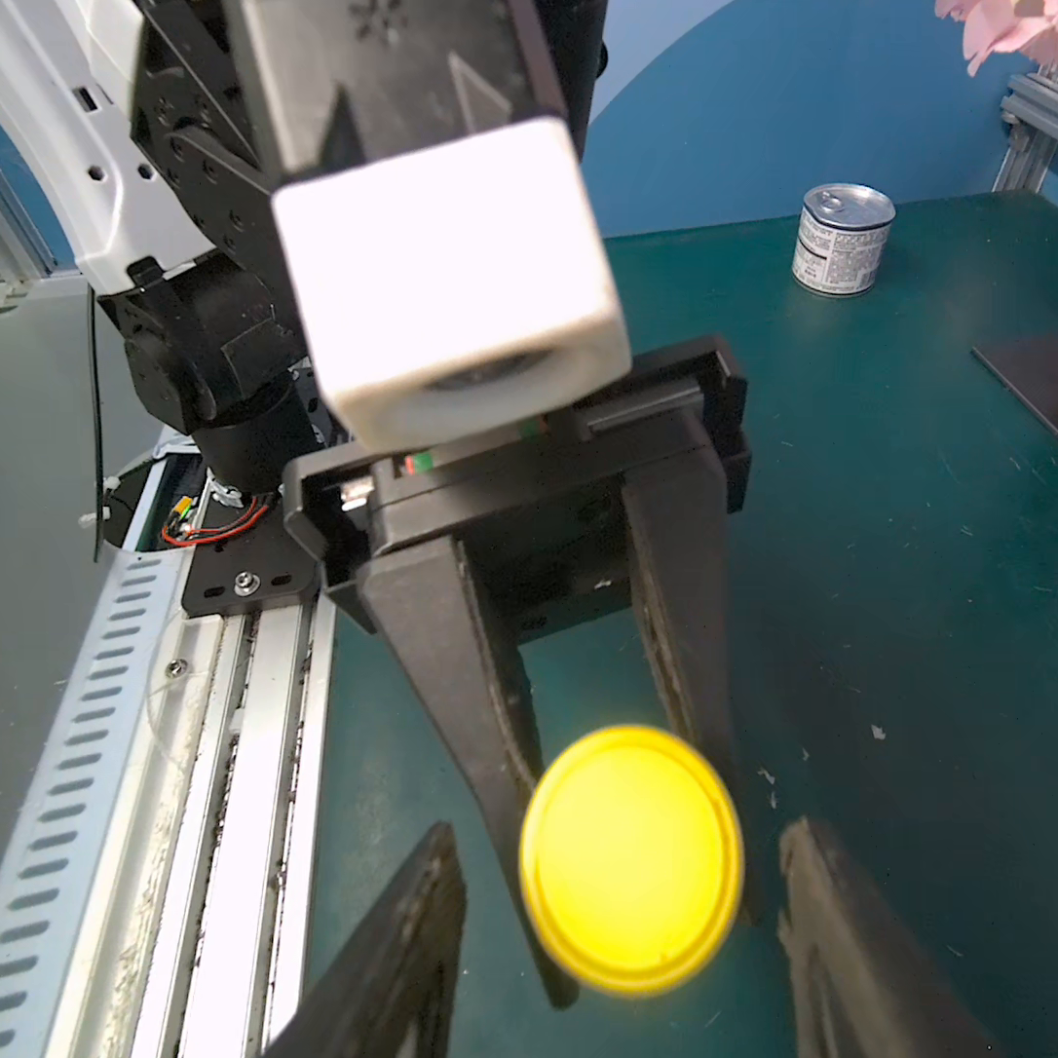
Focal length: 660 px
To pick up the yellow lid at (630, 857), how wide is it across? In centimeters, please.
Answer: 3.3 centimeters
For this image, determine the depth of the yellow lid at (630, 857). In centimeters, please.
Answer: 9.5 centimeters
